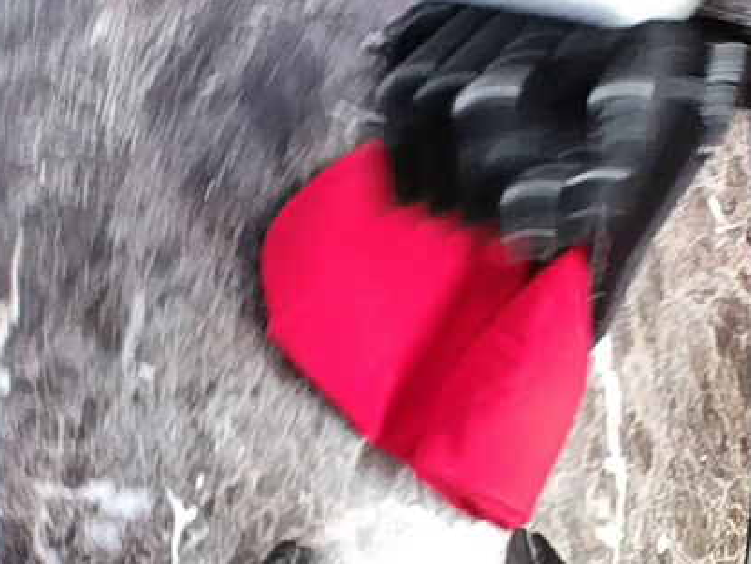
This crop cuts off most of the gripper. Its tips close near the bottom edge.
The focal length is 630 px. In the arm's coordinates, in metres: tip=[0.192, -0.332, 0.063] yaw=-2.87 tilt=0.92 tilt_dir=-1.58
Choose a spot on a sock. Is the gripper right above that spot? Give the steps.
Sock: at (431, 341)
Where the gripper would land: (332, 546)
Gap right in the picture ≈ 0.022 m
Gap up in the picture ≈ 0.051 m
Picture right, in the arm's axes = (cos(yaw), sin(yaw)) = (cos(-2.87), sin(-2.87)) = (-0.963, -0.268)
Picture up, in the arm's axes = (-sin(yaw), cos(yaw)) = (0.268, -0.963)
Move = gap right × picture right + gap up × picture up = 0.022 × (-0.963, -0.268) + 0.051 × (0.268, -0.963) = (-0.008, -0.055) m
Target = tip + move = (0.192, -0.332) + (-0.008, -0.055) = (0.184, -0.387) m
Length of the move = √((-0.008)² + (-0.055)²) = 0.056 m
Lined up (within 0.02 m)? 0.056 ≥ 0.02, so no
